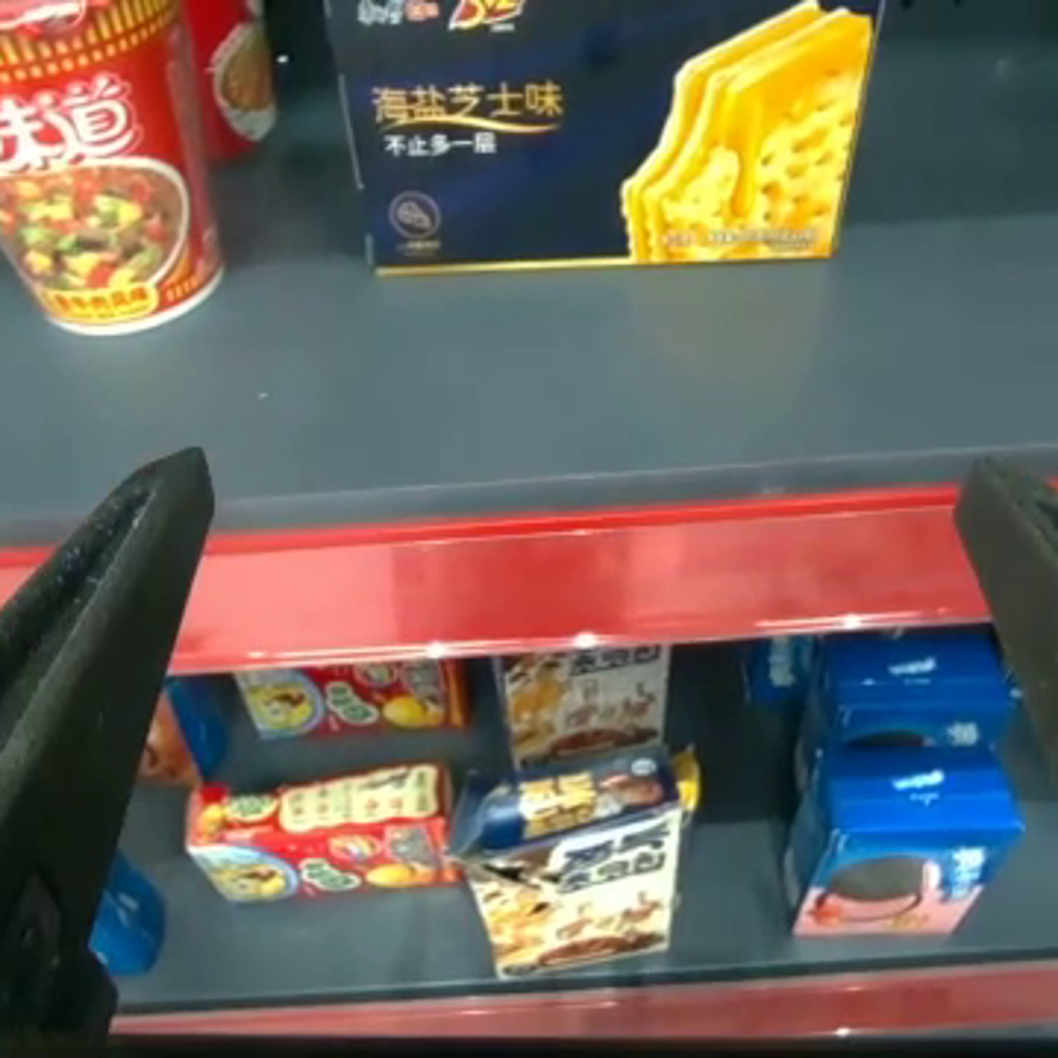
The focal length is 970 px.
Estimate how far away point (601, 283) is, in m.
0.327
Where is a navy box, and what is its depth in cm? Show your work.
Location: (603, 133)
Opposite edges: (348, 136), (859, 136)
Size in pixels = 859 - 348 = 511 px
Physical size: about 16.0 cm
Depth = focal length * physical size / size in pixels = 970 * 16.0 / 511 = 30.4 cm
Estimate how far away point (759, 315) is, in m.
0.311
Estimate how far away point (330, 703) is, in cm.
63.9
